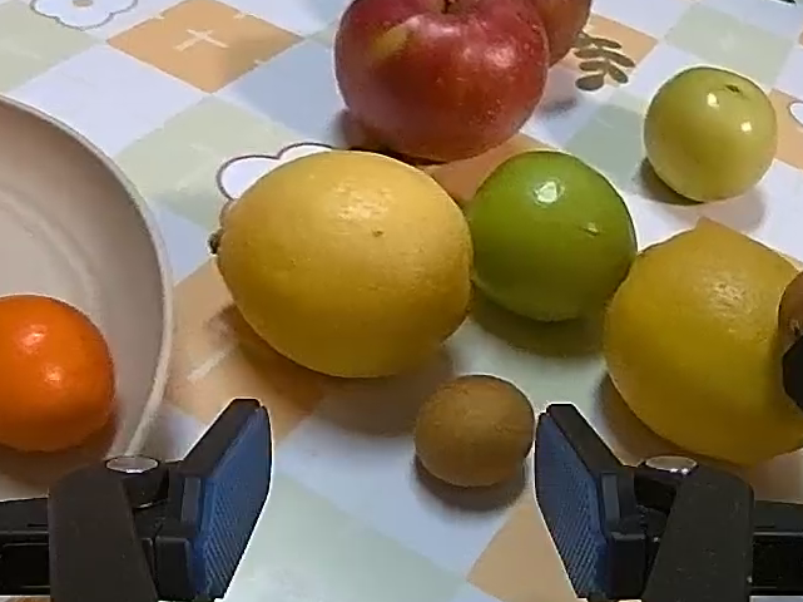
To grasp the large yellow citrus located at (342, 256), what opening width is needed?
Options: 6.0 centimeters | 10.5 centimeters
6.0 centimeters
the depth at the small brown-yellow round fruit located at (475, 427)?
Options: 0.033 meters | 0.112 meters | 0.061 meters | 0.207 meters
0.207 meters
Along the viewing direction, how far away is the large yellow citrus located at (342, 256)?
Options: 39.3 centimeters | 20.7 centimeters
20.7 centimeters
